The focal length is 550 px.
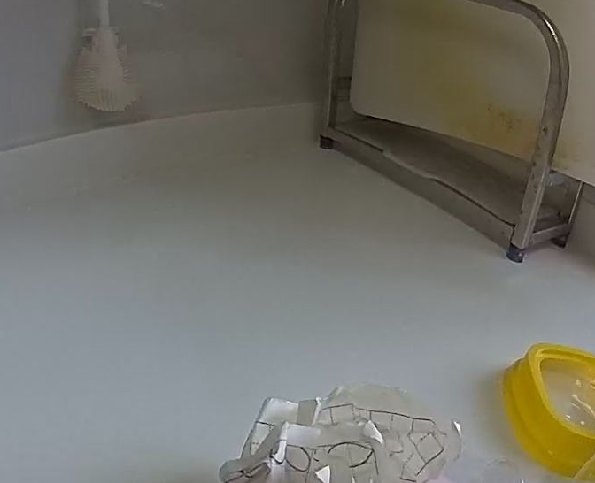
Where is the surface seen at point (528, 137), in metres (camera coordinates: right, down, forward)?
(0.153, -0.075, 0.333)

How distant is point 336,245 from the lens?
1.102ft

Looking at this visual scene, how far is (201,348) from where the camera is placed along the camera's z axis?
0.236m

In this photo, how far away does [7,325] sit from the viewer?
23.4 cm

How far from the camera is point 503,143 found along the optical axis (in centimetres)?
35.4

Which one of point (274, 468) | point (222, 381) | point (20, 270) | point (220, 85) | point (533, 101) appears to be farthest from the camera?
point (220, 85)

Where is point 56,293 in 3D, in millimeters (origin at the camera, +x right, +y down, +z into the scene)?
(-124, 24, 262)

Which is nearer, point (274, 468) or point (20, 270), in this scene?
point (274, 468)

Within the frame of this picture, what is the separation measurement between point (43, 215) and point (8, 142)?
6.4 cm

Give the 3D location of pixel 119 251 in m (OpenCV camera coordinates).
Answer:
(-0.102, 0.004, 0.303)

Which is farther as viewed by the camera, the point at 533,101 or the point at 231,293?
the point at 533,101

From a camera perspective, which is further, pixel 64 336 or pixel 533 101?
pixel 533 101

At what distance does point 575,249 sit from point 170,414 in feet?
1.133

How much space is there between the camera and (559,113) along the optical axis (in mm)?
306

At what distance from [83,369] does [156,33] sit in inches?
10.62

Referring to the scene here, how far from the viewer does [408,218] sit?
38.8 cm

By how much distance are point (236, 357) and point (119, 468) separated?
77 mm

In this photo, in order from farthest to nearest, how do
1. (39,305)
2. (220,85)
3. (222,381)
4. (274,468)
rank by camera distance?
1. (220,85)
2. (39,305)
3. (222,381)
4. (274,468)

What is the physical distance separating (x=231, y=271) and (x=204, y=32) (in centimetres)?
21.3

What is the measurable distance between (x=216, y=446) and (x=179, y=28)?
31.7 centimetres

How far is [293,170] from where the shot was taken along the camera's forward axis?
443 millimetres

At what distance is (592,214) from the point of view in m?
0.381

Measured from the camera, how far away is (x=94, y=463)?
17.2cm
